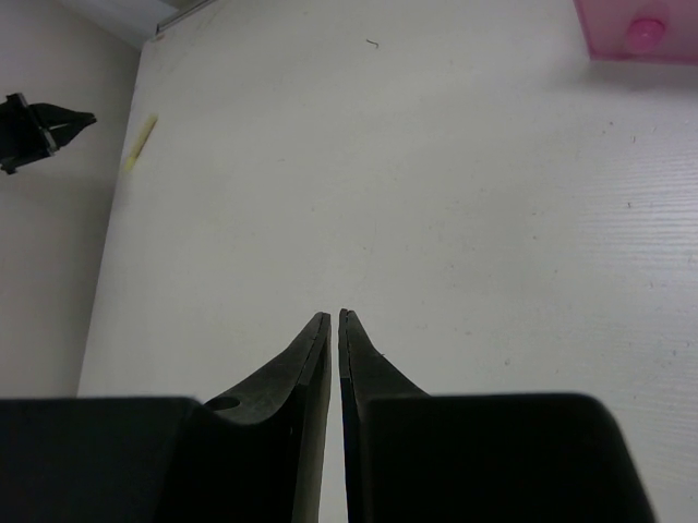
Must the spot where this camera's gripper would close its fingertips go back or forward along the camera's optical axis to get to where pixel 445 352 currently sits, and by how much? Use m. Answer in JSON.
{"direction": "forward", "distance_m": 0.179}

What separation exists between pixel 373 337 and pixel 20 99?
1.736 ft

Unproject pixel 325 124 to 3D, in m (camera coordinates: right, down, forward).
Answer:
(-0.026, -0.145, 0.447)

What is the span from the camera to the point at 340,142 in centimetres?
43.0

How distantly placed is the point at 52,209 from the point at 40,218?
0.075ft

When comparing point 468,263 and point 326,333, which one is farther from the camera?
point 468,263

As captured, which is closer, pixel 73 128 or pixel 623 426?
pixel 623 426

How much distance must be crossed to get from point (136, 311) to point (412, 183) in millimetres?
447

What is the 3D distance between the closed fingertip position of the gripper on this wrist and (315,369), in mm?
56

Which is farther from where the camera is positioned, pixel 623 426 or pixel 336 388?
pixel 623 426

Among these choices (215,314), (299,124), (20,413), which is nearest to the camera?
(20,413)

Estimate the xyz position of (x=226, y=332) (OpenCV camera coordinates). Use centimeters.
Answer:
(-14.0, 7.6, 48.2)

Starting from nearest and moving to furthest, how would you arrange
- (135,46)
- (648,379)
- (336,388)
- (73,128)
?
(336,388)
(648,379)
(73,128)
(135,46)

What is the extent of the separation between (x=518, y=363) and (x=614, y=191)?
0.428 feet

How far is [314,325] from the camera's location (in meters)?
0.126

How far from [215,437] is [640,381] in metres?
0.291

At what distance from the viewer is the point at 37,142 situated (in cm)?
54.4

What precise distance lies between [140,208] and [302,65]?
342mm

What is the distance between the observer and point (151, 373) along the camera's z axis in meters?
0.556

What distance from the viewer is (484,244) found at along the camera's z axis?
0.325 meters

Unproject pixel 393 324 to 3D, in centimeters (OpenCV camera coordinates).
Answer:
(3.5, 5.0, 35.9)

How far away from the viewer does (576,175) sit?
0.965 feet

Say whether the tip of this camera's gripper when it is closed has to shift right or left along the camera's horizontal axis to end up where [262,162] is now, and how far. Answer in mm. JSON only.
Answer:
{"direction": "left", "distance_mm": 97}

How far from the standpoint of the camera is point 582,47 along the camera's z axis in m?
0.306

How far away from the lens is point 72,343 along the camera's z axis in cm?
71.0

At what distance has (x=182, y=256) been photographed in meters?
0.560

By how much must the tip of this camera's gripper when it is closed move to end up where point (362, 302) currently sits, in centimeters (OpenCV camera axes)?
(1.5, 1.4, 23.2)
